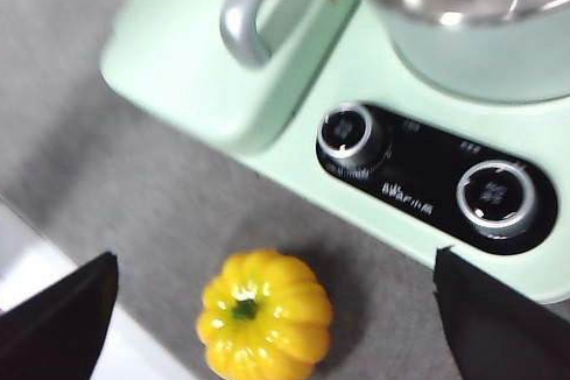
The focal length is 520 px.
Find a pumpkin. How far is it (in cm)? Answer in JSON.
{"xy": [265, 321], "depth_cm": 30.1}
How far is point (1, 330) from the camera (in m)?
0.086
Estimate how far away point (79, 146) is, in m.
0.515
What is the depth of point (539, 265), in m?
0.240
